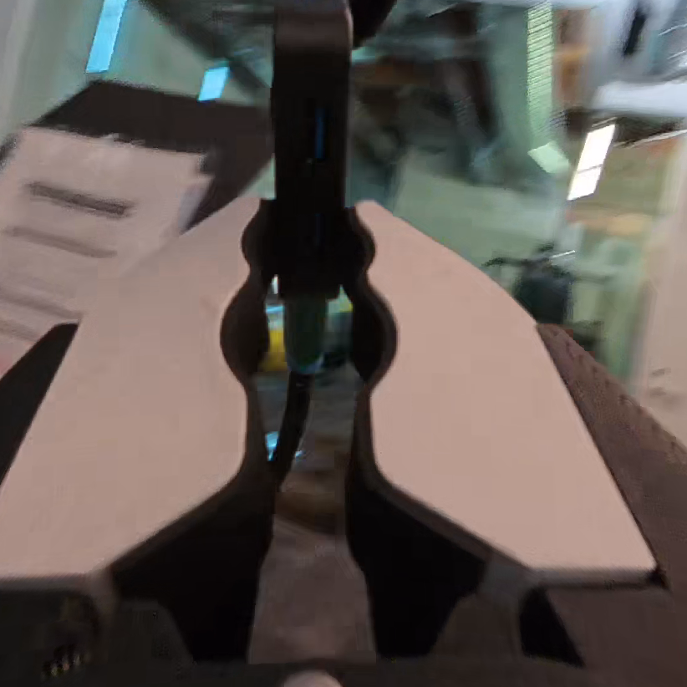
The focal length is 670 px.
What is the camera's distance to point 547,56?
4.336m

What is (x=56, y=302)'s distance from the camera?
1.846 feet

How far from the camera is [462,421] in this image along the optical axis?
8.2 centimetres

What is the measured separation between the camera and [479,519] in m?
0.072

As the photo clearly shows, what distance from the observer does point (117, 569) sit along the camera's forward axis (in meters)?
0.067

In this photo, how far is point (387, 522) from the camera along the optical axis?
0.243ft
